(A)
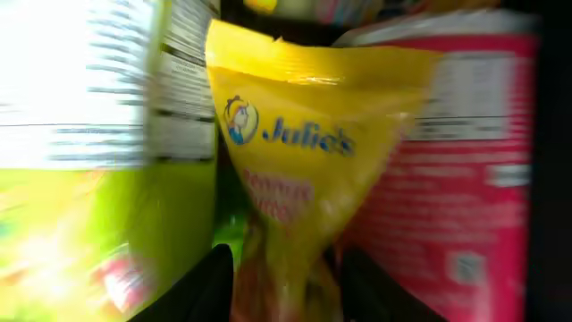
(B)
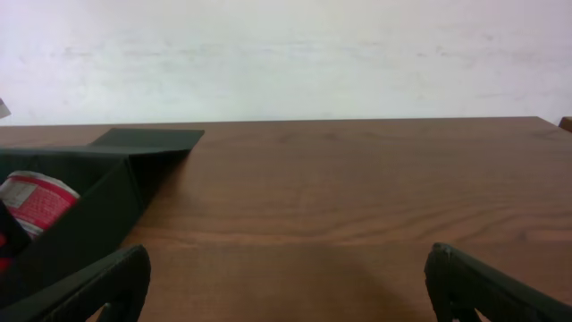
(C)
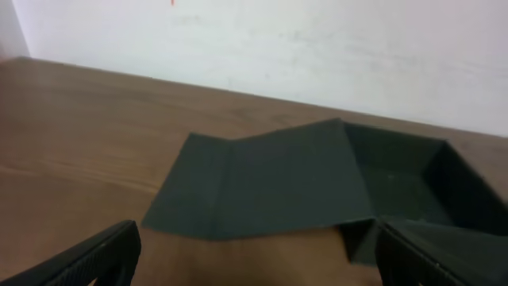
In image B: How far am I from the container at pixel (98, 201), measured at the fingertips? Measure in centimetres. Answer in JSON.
{"answer_cm": 26.9}
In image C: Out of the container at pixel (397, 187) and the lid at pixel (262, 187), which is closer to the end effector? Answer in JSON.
{"answer": "lid"}
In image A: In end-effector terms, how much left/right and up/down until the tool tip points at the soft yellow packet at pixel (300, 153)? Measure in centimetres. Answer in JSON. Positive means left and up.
{"left_cm": -0.5, "up_cm": 3.7}
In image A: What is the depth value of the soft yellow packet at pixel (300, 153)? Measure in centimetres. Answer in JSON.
{"answer_cm": 8.7}
